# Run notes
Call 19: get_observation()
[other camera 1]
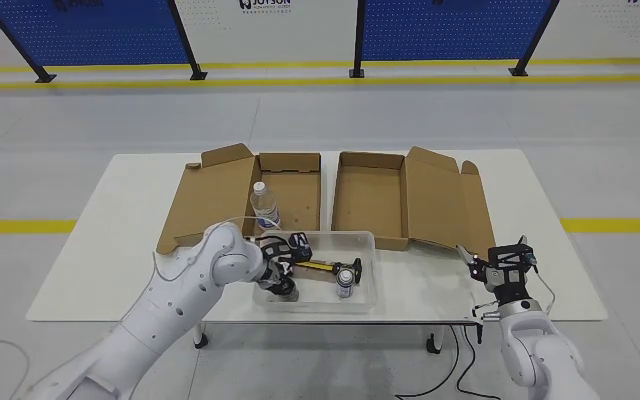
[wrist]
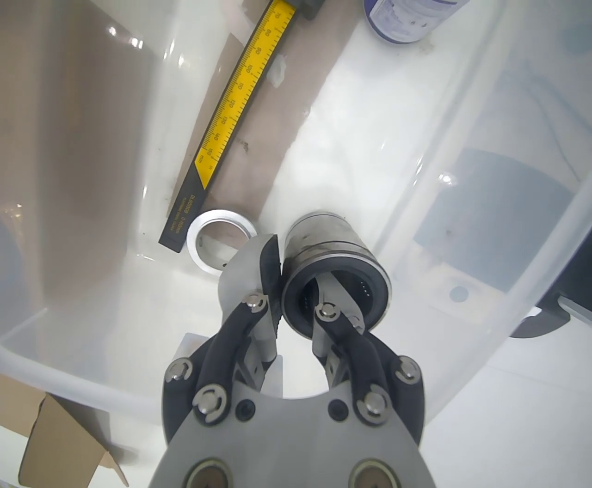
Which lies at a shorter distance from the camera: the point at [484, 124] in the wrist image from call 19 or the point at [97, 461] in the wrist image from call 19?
The point at [484, 124] in the wrist image from call 19 is nearer the lens.

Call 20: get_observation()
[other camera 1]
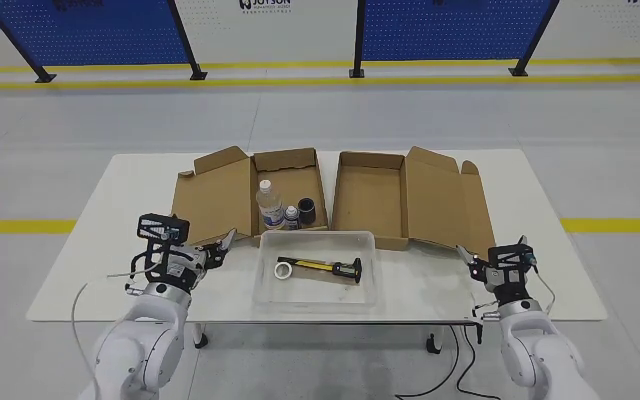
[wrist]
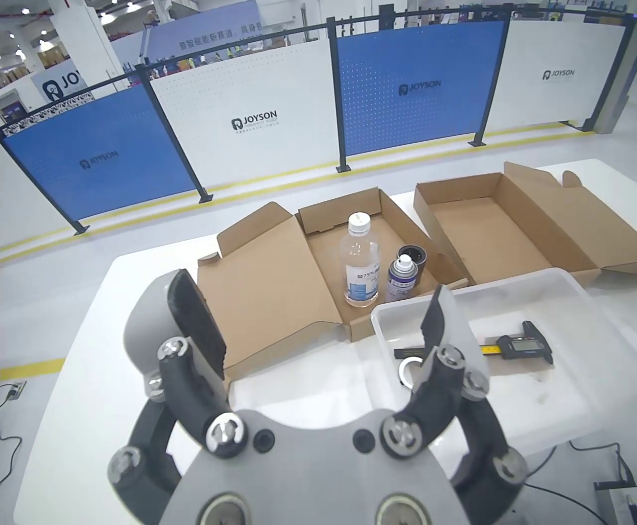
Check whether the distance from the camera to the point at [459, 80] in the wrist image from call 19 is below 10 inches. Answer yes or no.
Yes.

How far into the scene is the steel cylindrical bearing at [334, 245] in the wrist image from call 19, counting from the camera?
About 4.4 inches.

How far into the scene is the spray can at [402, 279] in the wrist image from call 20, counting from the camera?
I'd say 14.4 inches.

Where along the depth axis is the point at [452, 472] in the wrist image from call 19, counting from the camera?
Roughly 12.1 inches.

